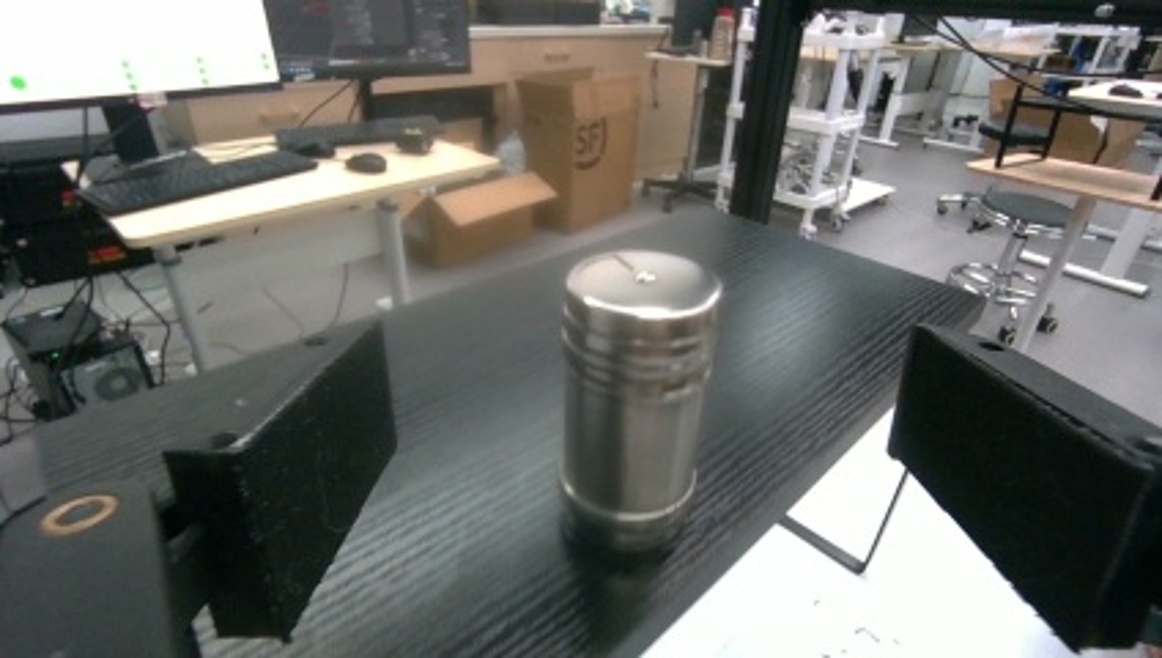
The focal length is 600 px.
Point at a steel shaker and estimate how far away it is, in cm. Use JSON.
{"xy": [639, 398], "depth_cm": 14.5}
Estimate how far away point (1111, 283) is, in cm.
244.2
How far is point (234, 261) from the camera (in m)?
1.519
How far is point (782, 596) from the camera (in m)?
0.409
